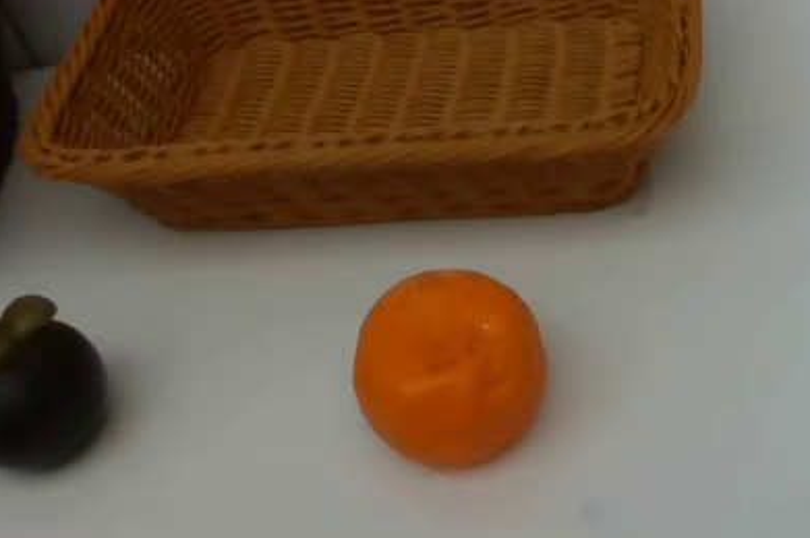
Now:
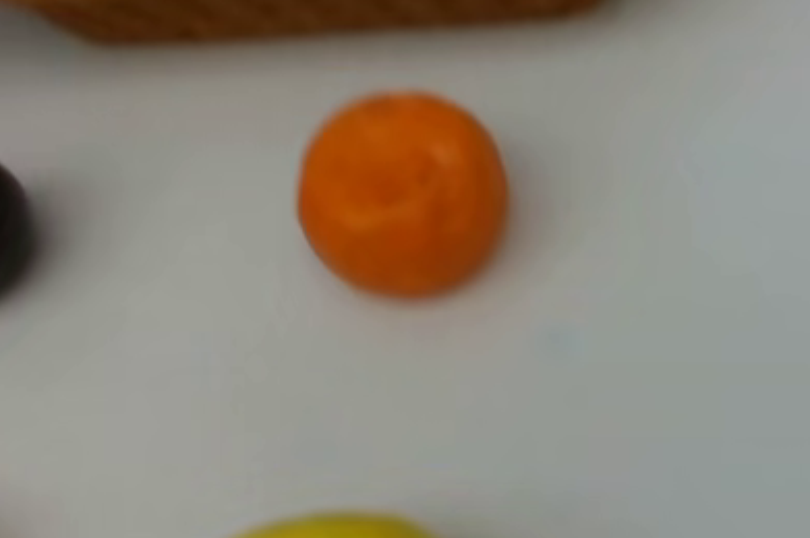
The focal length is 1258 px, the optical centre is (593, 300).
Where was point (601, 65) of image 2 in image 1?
[635, 247]
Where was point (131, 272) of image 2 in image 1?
[194, 434]
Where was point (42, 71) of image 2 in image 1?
[120, 249]
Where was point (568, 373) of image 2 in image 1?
[601, 534]
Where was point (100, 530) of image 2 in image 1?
out of view
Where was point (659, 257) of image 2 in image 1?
[688, 425]
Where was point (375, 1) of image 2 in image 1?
[429, 188]
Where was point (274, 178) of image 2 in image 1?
[330, 349]
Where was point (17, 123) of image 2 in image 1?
[95, 296]
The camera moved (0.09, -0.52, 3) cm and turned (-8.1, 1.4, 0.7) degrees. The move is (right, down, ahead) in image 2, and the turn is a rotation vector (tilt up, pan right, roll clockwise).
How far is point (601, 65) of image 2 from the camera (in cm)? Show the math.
In image 1: (635, 247)
Lens distortion: small
Corrected for the turn = (635, 247) rotated by (8.1, -1.4, -0.7) degrees = (603, 66)
Shift in x = 603 - 601 = 2 px, too small to triangulate
Estimated depth: about 49.4 cm
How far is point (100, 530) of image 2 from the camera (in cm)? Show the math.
In image 1: out of view, so can't triangulate
Estimated depth: about 40.4 cm
